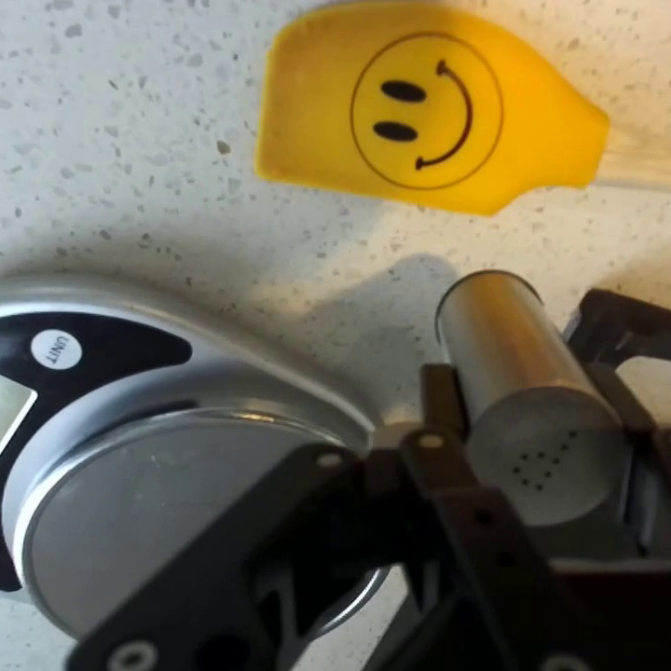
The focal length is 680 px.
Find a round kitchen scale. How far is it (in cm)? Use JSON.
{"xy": [59, 345], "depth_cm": 22.6}
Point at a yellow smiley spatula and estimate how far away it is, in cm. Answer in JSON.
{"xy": [430, 111], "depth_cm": 21.8}
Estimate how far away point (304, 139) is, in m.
0.222
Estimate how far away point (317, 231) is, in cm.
24.5
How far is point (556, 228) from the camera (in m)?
0.265
